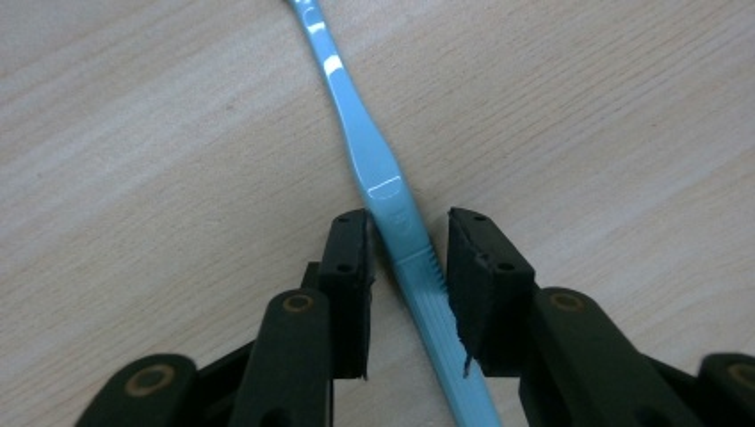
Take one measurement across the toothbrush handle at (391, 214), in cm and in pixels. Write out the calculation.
Physical span ~ 1.2 cm
Edge pixels: (374, 221), (415, 205)
Span in the image = sqrt((415 - 374)**2 + (221 - 205)**2) = 44 px
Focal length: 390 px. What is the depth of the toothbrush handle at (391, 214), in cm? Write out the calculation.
Depth = focal length * physical span / span in the image = 390 * 1.2 / 44 = 10.6 cm
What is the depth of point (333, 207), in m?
0.109
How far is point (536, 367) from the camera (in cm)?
6.6
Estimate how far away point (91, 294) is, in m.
0.106
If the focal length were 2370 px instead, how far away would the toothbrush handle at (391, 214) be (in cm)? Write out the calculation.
Depth = focal length * physical span / span in the image = 2370 * 1.2 / 44 = 64.6 cm
